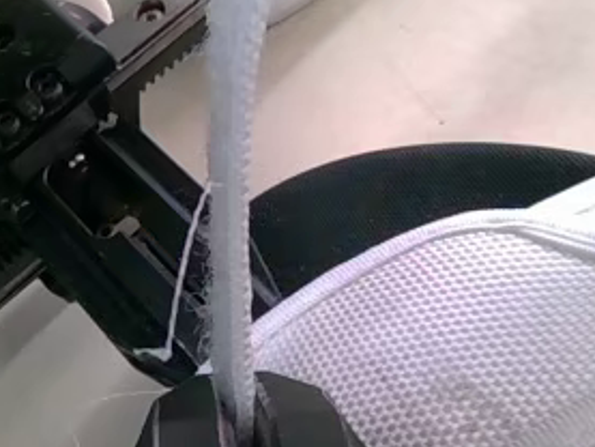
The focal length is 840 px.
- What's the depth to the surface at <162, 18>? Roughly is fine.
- 16 centimeters
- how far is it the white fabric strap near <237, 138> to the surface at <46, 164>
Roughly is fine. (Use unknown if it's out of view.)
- 8 centimeters
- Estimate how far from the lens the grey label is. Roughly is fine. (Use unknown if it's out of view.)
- unknown
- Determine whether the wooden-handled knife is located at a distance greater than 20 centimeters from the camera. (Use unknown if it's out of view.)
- unknown
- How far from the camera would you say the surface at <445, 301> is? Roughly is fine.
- 12 centimeters
